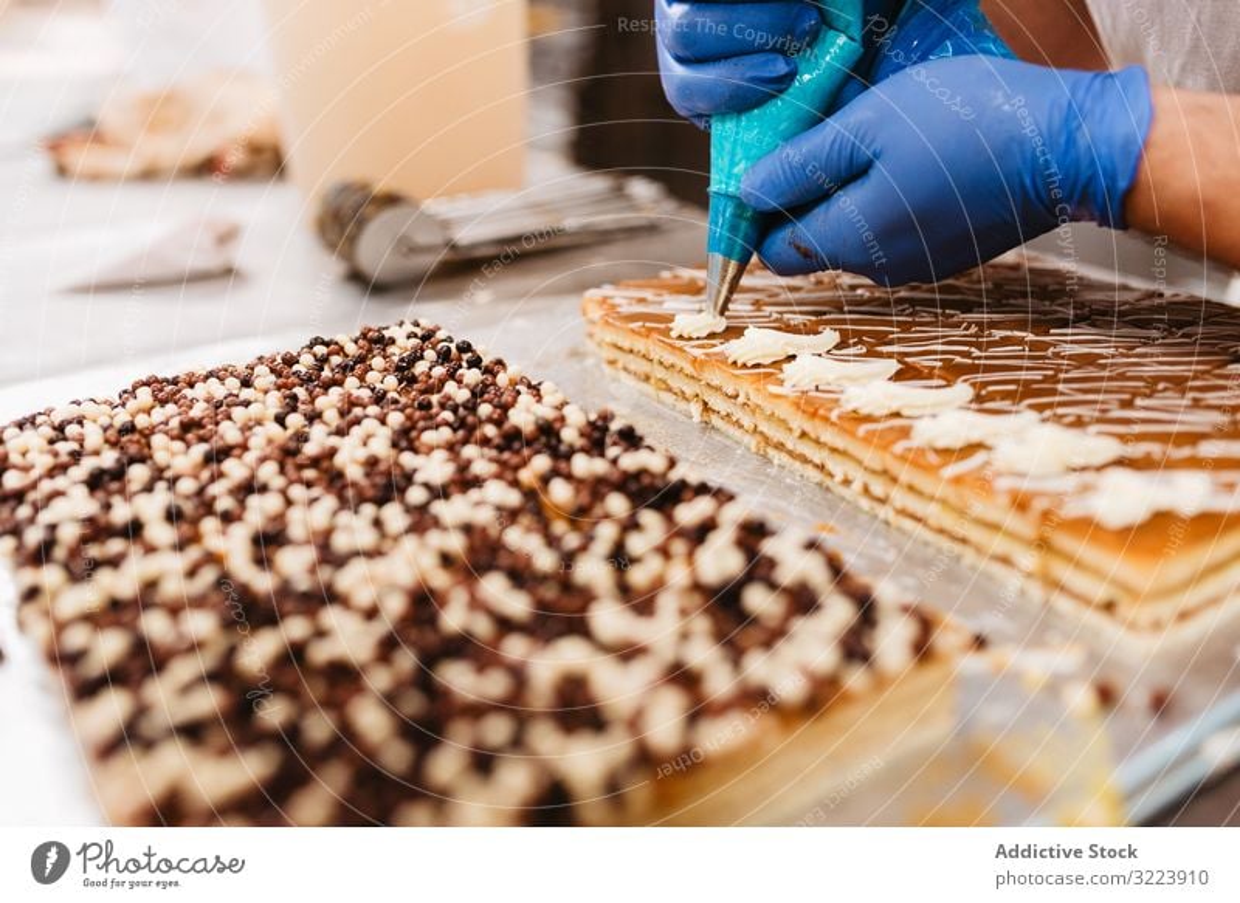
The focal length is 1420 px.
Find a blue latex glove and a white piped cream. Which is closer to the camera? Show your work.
Blue latex glove: pixel (954, 168), depth ≈ 51.5 cm
White piped cream: pixel (1143, 496), depth ≈ 42.0 cm
Comparison: 42.0 < 51.5
Closer to the camera: white piped cream
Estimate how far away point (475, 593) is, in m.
0.407
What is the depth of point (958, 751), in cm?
38.7
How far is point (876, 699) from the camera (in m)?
0.387
